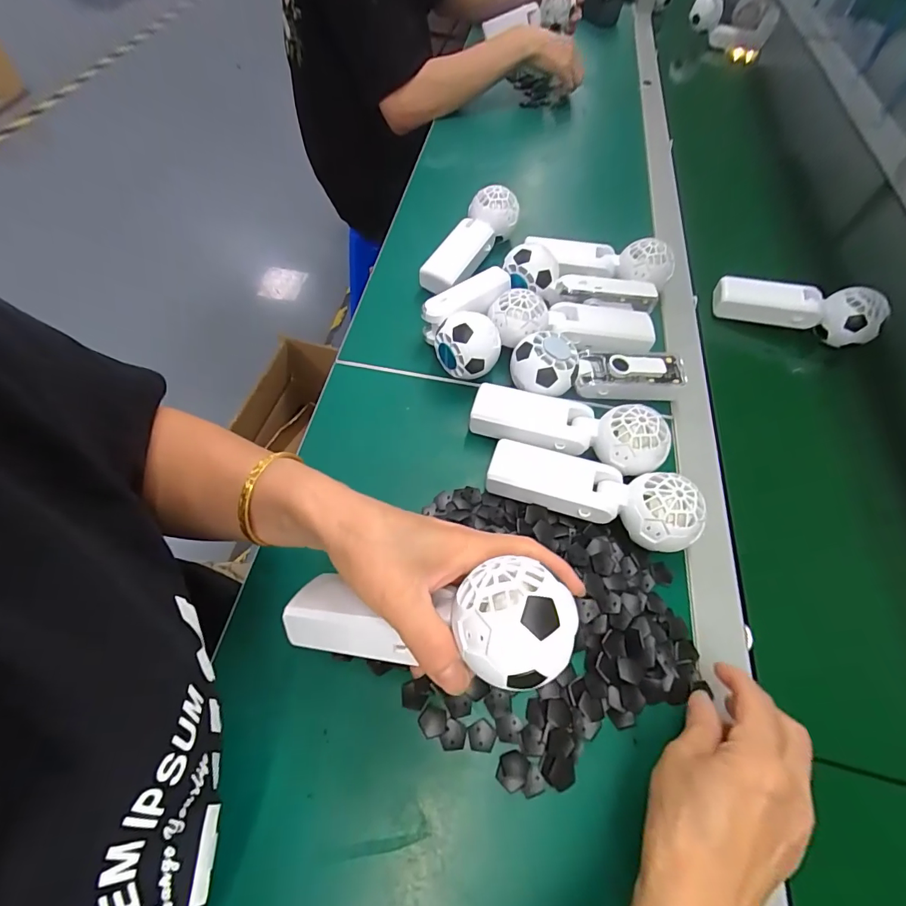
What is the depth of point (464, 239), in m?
0.493
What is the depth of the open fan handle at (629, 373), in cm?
44.1
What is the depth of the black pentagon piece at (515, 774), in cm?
28.9
